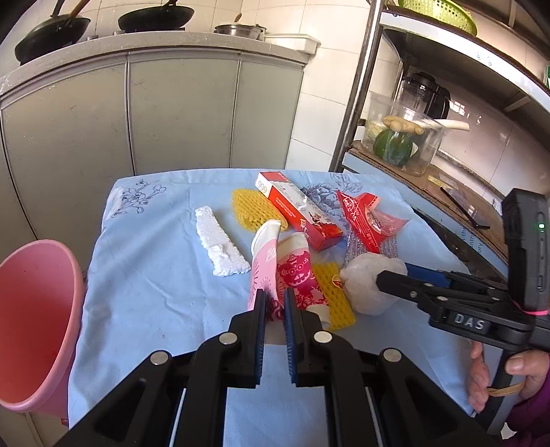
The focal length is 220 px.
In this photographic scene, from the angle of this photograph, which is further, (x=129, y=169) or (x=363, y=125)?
(x=129, y=169)

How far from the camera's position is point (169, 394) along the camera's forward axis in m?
0.05

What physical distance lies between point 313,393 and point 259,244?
122 millimetres

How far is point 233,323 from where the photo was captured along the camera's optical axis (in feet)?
0.30

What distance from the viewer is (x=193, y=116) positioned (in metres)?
0.65

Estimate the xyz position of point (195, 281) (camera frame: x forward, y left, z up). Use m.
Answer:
(0.201, 0.076, -0.054)

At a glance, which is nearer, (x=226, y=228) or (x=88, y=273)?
(x=88, y=273)

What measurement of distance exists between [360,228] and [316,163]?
870mm

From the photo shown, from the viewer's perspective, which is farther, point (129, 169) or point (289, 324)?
point (129, 169)

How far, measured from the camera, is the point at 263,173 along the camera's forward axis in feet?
1.01

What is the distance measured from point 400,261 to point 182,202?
0.875 feet

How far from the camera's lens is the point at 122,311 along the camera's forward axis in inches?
6.10

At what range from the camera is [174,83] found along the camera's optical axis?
53.3 cm

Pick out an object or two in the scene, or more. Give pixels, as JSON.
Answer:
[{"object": "metal shelf rack", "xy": [465, 45]}, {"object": "pink bin", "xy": [30, 323]}]

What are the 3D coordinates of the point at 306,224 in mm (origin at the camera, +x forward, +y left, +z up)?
(259, -36, -1)

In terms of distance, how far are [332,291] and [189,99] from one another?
69.3 centimetres

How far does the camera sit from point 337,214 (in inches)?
13.13

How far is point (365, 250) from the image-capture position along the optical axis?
26.5 cm
